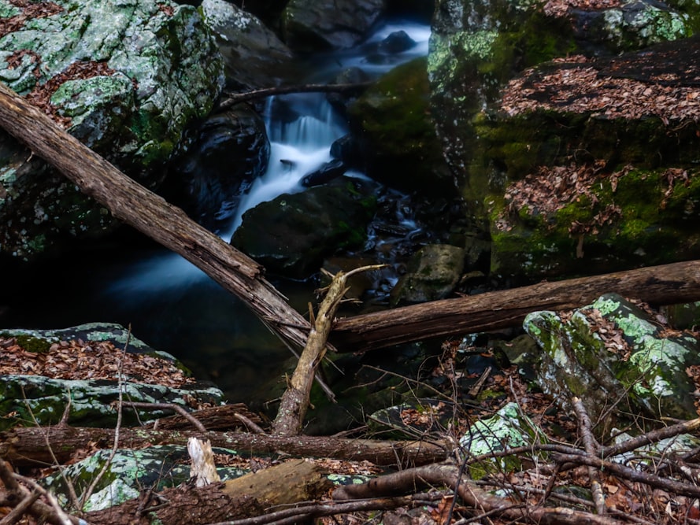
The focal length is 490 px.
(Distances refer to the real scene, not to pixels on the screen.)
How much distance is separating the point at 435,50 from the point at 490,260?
16.3 feet

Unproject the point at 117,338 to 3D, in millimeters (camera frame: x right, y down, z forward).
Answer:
(-3358, 1105, 7164)

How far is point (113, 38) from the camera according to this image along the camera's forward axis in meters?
9.00

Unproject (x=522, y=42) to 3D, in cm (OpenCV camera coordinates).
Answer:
(333, -426, 949)

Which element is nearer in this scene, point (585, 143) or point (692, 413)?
point (692, 413)

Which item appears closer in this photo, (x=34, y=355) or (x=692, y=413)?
(x=692, y=413)

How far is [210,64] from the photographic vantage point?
1036 cm

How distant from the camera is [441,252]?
29.8ft

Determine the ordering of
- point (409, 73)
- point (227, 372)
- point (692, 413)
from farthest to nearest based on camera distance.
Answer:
point (409, 73) > point (227, 372) > point (692, 413)

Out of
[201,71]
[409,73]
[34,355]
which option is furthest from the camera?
[409,73]

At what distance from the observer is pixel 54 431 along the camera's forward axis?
4.12 m

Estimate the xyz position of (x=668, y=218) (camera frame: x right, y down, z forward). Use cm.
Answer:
(420, -58, 644)

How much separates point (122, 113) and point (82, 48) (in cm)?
164

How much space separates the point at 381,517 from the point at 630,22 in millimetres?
9136

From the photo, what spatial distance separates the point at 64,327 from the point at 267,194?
552 cm

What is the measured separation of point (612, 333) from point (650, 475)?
11.3 ft

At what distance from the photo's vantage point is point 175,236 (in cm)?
698

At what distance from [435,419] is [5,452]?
3277 millimetres

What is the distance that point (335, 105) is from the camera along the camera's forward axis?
1388 cm

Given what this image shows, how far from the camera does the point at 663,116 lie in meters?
6.40

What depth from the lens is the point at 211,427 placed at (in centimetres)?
512

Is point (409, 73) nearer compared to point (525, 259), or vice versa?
point (525, 259)

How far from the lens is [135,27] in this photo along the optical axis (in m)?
9.24
